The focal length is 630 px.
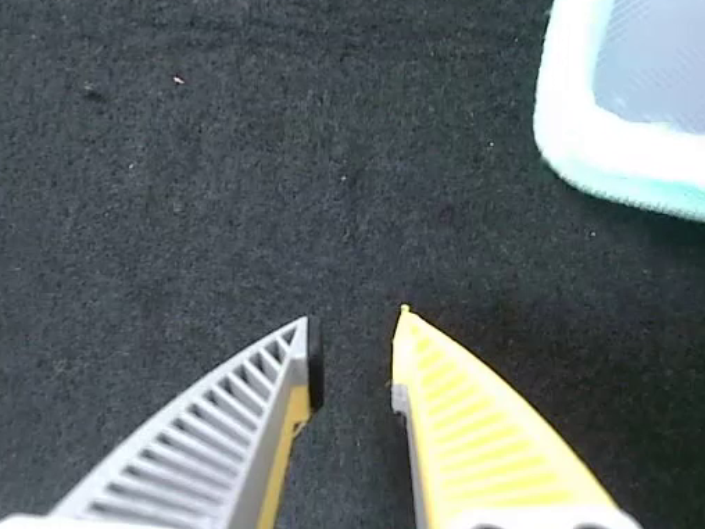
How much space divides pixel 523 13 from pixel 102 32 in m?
0.13

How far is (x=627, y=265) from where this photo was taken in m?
0.15

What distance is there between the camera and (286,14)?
183 millimetres

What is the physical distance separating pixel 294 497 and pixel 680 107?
0.447ft

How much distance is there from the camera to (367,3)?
179 millimetres

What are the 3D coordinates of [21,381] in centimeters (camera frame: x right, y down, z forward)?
(-9.0, 3.2, 17.3)

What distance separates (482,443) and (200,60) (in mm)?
139

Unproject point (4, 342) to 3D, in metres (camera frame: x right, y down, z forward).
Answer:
(-0.097, 0.022, 0.177)

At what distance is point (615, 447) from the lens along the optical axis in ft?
0.48

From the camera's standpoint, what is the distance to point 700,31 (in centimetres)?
16.3

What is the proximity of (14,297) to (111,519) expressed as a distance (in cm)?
11.9

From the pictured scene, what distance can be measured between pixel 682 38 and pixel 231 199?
0.13m

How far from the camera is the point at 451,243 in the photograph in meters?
0.16

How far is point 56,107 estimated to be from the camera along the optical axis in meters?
0.19

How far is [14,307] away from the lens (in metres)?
0.18

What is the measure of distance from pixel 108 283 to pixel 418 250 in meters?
0.09

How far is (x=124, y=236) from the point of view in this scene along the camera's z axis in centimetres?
17.7

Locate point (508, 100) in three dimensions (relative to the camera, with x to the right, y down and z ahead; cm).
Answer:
(4.2, -4.4, 16.8)
